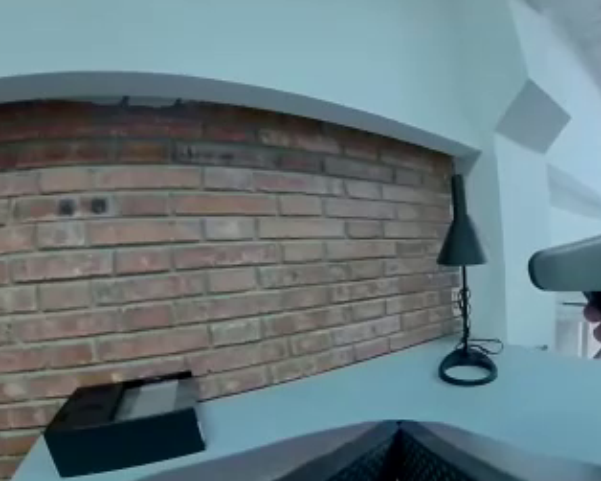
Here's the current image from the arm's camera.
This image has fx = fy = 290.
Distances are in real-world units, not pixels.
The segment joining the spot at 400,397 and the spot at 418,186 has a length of 0.66 m.
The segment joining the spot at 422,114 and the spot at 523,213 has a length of 0.52 m.
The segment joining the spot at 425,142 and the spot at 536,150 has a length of 0.56 m.
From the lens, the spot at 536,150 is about 0.90 m away.
